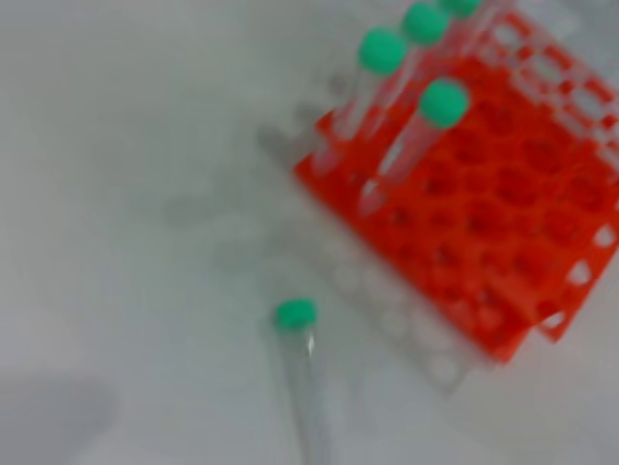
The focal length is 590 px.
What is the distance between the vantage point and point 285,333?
0.318 metres

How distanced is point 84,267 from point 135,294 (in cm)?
2.9

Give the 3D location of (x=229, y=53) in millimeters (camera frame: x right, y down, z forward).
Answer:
(-49, -121, 397)

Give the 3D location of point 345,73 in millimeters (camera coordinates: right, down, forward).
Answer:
(30, -115, 420)

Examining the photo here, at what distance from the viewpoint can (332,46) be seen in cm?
42.8

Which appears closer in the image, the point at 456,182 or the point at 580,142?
the point at 456,182

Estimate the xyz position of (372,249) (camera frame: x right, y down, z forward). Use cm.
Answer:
(4.3, 0.9, 35.8)

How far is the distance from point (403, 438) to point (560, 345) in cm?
12.7

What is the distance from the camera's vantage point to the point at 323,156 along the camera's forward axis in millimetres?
342

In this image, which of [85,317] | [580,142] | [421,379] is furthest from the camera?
[580,142]

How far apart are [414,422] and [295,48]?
0.855 ft

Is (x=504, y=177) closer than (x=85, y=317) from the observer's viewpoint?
No

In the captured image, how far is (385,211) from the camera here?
340mm

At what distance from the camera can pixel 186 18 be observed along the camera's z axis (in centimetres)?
40.0

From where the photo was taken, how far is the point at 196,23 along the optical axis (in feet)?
1.314

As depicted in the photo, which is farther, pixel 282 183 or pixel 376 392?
pixel 282 183

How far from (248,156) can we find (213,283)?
8.8cm

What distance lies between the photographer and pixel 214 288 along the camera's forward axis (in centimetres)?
31.8

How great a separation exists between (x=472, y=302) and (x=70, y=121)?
0.812 feet

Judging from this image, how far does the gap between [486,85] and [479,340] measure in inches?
6.42

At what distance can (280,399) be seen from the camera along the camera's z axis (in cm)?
30.1

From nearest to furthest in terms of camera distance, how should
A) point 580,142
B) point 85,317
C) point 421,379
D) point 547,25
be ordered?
point 85,317
point 421,379
point 580,142
point 547,25

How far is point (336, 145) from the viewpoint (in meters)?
0.317
